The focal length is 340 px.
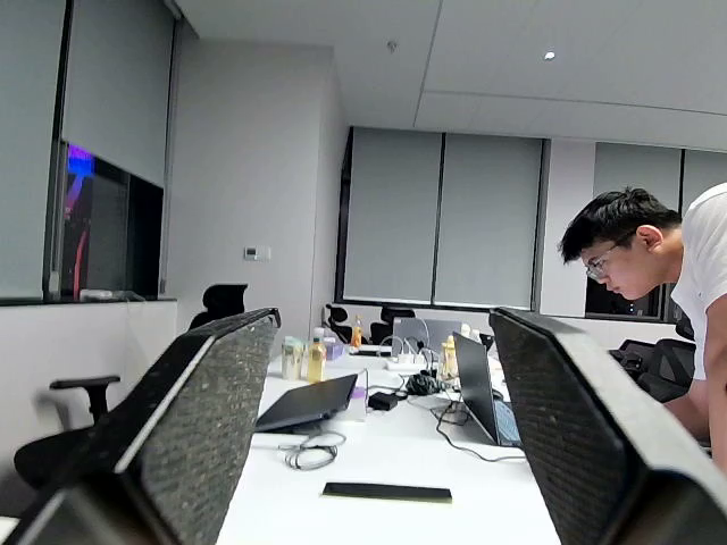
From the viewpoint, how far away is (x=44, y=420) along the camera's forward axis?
4.365ft

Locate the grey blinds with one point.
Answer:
(443, 217)

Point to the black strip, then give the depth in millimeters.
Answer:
(386,494), 579 millimeters

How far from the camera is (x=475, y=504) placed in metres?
0.566

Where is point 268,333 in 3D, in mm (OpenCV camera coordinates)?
(-29, 10, 92)

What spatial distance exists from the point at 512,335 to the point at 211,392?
0.223 ft

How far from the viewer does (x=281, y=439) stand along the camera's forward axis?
2.453 ft

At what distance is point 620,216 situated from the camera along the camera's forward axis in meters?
0.842

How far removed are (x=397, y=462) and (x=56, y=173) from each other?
5.943 feet

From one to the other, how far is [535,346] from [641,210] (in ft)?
3.250

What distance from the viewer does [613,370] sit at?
0.061 metres

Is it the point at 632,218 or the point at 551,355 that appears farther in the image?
the point at 632,218

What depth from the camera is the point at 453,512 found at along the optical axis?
0.541 metres

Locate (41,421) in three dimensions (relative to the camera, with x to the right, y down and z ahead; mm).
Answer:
(-1291, 491, 1320)

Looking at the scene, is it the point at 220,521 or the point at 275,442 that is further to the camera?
the point at 275,442

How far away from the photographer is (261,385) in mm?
90

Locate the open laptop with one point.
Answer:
(483, 387)

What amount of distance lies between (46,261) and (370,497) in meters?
1.675

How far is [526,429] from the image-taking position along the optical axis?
7.9 cm
